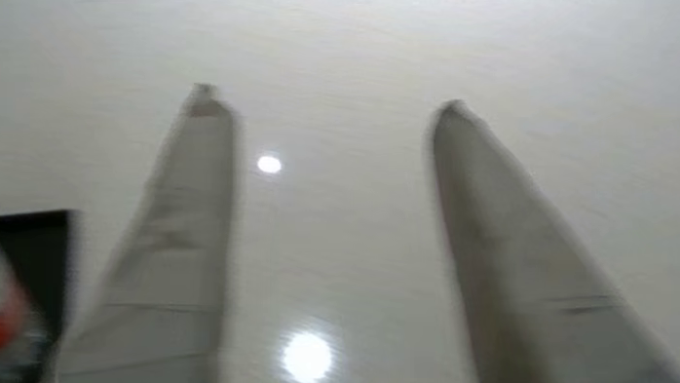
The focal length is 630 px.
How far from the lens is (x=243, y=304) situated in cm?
45.9

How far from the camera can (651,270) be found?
51.1 cm

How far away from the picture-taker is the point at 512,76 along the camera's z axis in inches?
24.61

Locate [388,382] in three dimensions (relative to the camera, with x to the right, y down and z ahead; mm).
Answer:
(32, 131, 438)

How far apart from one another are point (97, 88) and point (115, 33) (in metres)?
0.078

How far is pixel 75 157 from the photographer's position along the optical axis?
0.523 metres

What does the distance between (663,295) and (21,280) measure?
48.7 cm

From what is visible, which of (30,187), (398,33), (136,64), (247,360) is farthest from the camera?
(398,33)

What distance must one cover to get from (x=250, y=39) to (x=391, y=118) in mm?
171

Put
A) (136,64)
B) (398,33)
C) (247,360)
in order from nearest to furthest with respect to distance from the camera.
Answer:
(247,360)
(136,64)
(398,33)

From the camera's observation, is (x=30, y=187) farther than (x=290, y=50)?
No

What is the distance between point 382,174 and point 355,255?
84 millimetres

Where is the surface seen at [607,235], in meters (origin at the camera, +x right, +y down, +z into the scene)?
(0.214, 0.035, 0.525)

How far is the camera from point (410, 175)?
0.544 meters

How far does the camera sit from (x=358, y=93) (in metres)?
0.597

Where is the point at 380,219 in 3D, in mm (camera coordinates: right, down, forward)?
(31, 23, 514)

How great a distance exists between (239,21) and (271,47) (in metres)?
0.051

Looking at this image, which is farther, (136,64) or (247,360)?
(136,64)

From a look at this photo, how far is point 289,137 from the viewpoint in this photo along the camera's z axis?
55.7 centimetres

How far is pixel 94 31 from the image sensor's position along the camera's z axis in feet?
2.022

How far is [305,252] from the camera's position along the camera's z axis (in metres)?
0.491

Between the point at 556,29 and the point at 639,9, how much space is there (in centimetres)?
11.1

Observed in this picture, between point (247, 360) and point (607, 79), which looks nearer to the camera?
point (247, 360)
